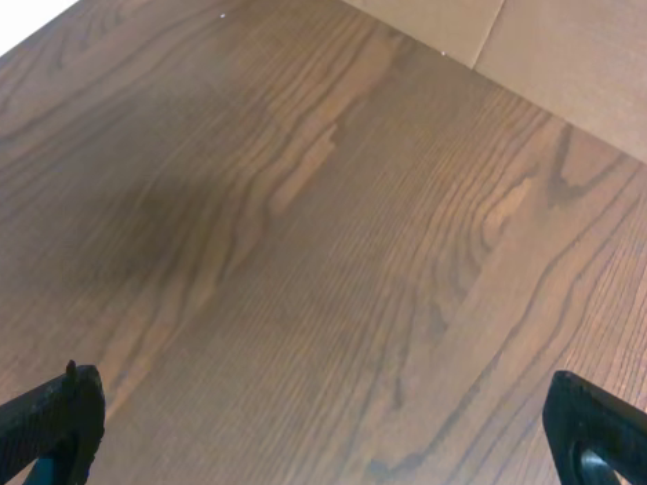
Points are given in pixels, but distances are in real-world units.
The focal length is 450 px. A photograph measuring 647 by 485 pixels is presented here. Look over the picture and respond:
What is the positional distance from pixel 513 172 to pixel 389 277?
0.173 m

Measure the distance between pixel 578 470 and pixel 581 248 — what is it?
15.27 inches

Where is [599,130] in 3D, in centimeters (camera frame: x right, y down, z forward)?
(28.6, -11.7, 46.0)

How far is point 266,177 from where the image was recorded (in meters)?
0.434

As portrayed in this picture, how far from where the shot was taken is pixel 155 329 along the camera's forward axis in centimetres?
37.2

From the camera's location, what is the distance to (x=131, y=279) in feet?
1.274

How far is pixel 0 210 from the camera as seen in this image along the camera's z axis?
0.403 meters

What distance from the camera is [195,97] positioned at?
0.471 metres

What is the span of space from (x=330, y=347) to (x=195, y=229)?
0.163 meters

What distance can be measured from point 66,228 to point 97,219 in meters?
0.027

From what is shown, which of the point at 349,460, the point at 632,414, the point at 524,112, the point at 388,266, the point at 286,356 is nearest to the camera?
the point at 632,414

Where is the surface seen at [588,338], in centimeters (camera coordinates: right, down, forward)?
(22.9, 8.3, 38.5)

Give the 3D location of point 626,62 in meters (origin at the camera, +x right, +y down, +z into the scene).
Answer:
(0.271, -0.161, 0.396)

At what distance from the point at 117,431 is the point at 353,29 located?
472 millimetres

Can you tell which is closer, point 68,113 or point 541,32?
point 541,32

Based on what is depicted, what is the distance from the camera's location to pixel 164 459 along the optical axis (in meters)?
0.334

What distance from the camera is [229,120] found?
0.460m

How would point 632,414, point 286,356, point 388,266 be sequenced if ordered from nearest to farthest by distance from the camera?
point 632,414
point 286,356
point 388,266

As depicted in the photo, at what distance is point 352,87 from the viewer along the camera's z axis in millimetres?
482

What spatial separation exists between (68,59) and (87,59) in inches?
0.83

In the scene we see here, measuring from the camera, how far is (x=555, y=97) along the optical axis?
46.2 centimetres

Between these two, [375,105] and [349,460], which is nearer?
[349,460]

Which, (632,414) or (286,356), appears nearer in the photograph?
(632,414)
